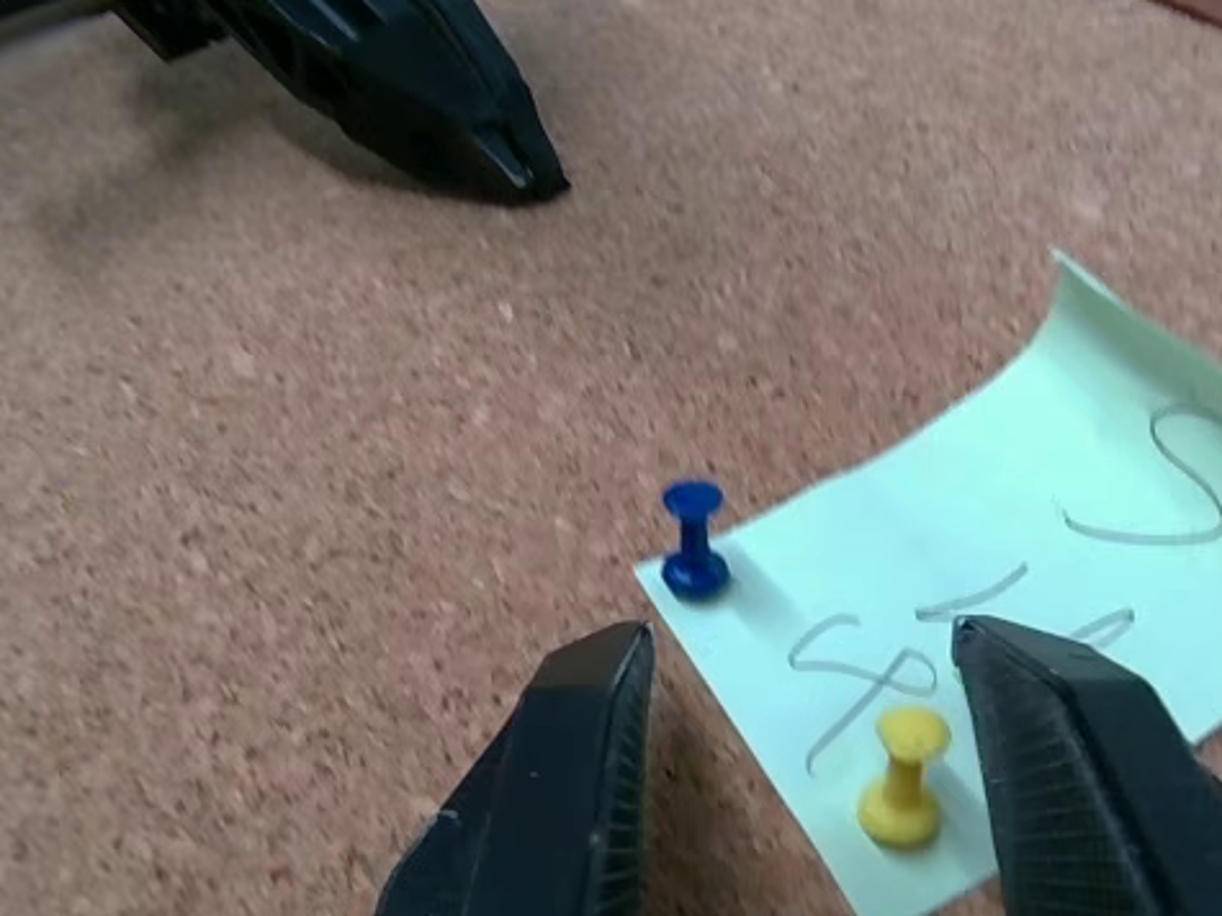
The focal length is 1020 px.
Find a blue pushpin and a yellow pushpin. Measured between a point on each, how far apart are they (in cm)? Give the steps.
Blue pushpin: pixel (698, 539), depth ≈ 11.2 cm
Yellow pushpin: pixel (901, 775), depth ≈ 9.3 cm
Gap across the image ≈ 2.9 cm
Depth gap = 11.2 - 9.3 = 1.9 cm
Straight-line distance = √(gap across the image² + depth gap²) = √(2.9² + 1.9²) = 3.5 cm
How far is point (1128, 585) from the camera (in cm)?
11.4
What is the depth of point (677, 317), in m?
0.15
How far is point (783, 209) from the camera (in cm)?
16.6
